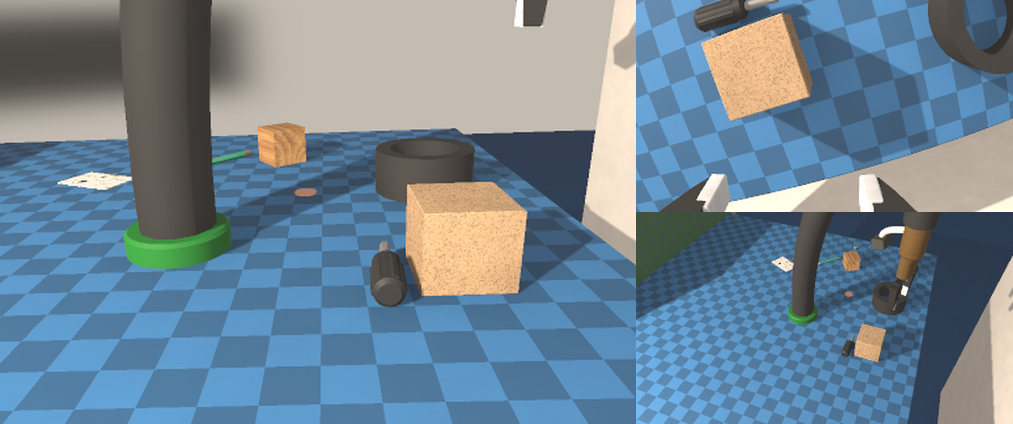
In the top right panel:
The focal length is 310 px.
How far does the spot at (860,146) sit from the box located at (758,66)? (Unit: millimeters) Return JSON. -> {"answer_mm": 139}
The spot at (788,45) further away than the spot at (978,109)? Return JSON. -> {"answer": false}
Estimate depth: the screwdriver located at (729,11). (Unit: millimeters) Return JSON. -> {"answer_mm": 252}
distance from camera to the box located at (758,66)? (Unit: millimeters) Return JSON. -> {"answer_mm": 228}
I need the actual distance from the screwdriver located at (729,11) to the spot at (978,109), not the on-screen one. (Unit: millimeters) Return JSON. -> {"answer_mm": 265}
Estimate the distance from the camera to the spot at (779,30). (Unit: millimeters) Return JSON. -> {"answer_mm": 220}
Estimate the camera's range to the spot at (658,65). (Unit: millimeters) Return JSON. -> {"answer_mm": 287}
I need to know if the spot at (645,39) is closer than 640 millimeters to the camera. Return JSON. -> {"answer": true}
